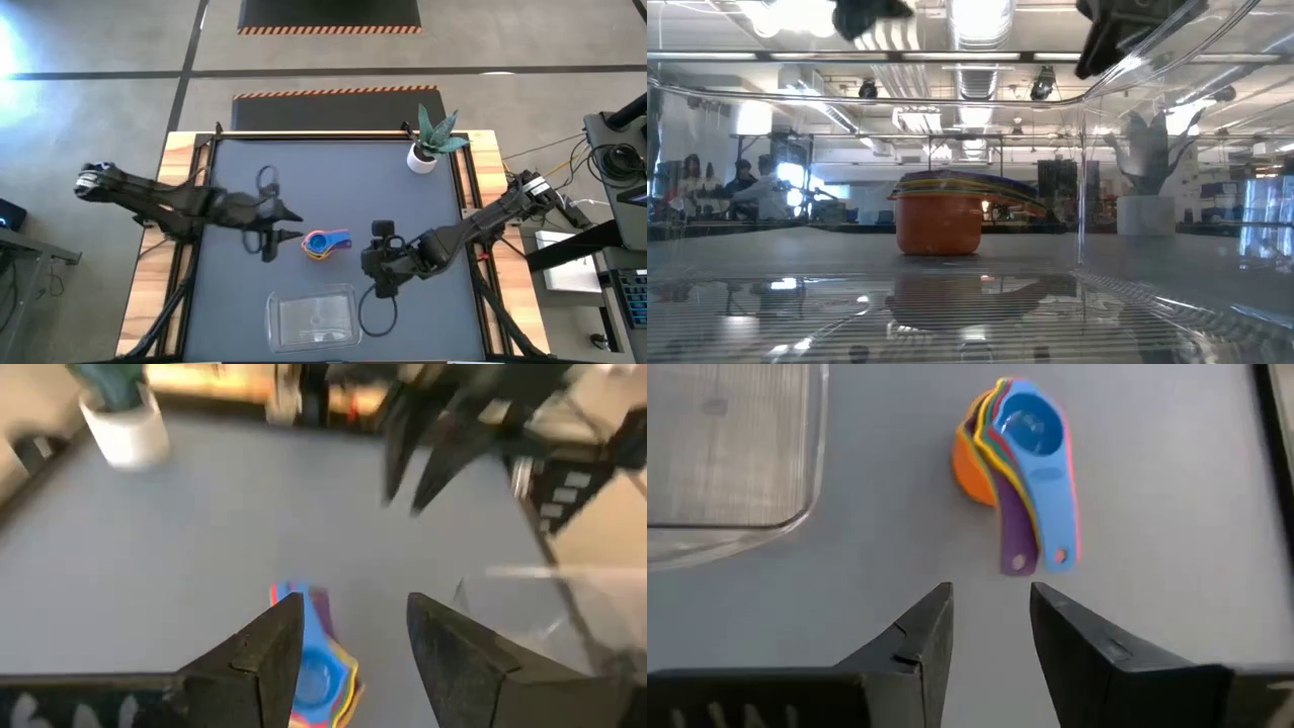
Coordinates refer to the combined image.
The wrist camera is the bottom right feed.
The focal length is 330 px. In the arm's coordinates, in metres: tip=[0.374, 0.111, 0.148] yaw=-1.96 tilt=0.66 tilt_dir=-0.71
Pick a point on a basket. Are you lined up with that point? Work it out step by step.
Basket: at (729, 446)
Going straight down, the gripper lands at: (939, 620)
Offset right in the image ≈ -0.145 m
Offset up in the image ≈ 0.109 m
Image right, in the arm's axes = (cos(yaw), sin(yaw)) = (cos(-1.96), sin(-1.96)) = (-0.379, -0.925)
Image up, in the arm's axes = (-sin(yaw), cos(yaw)) = (0.925, -0.379)
Move = offset right × image right + offset up × image up = -0.145 × (-0.379, -0.925) + 0.109 × (0.925, -0.379) = (0.156, 0.093) m
Goal = tip + move = (0.374, 0.111) + (0.156, 0.093) = (0.530, 0.204) m
Length of the move = √(0.156² + 0.093²) = 0.182 m
Lined up (within 0.02 m)? 0.182 ≥ 0.02, so no
